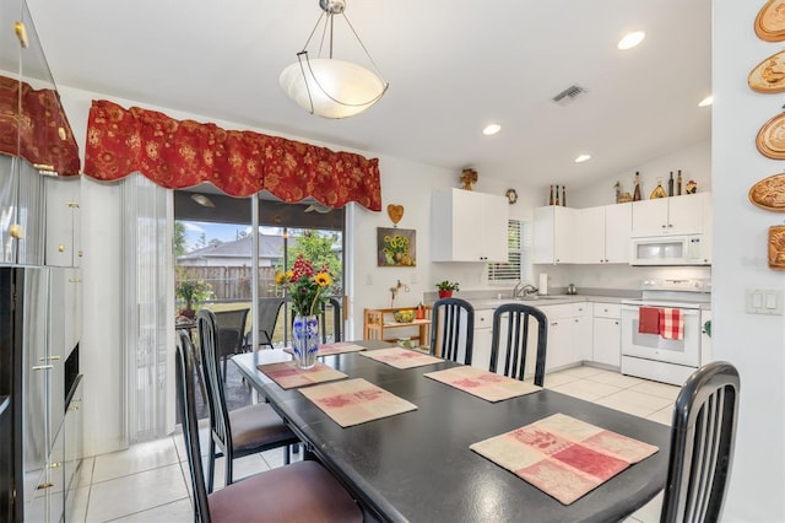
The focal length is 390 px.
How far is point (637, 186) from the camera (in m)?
5.031
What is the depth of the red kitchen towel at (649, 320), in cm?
437.1
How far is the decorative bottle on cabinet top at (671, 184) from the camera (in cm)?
471.1
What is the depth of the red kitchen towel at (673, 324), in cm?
421.5
